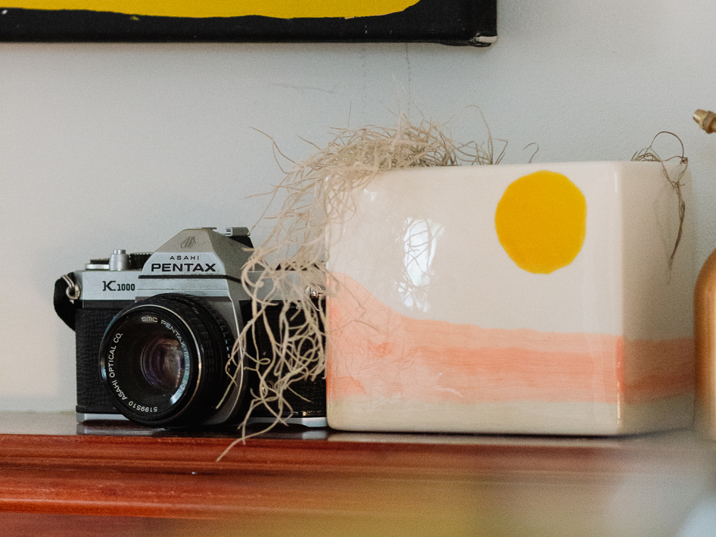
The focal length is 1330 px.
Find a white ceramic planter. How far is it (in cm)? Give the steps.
Location: (511, 301)
Edge pixels: (328, 312), (691, 293)
Apparent span = √((691 - 328)² + (312 - 293)²) = 363 px
True span ≈ 17.7 cm
Depth = focal length × true span / apparent span = 1330 × 17.7 / 363 = 64.9 cm
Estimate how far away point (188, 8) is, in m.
0.824
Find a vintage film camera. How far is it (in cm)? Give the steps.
Location: (173, 334)
Edge pixels: (54, 291), (323, 394)
Apparent span = √((323 - 54)² + (394 - 291)²) = 288 px
True span ≈ 15.2 cm
Depth = focal length × true span / apparent span = 1330 × 15.2 / 288 = 70.2 cm
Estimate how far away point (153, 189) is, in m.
0.849
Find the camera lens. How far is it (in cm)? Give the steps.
Location: (166, 360)
Edge pixels: (108, 387), (228, 332)
Apparent span = √((228 - 108)² + (387 - 332)²) = 132 px
True span ≈ 6.8 cm
Depth = focal length × true span / apparent span = 1330 × 6.8 / 132 = 68.5 cm
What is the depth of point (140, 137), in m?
0.853
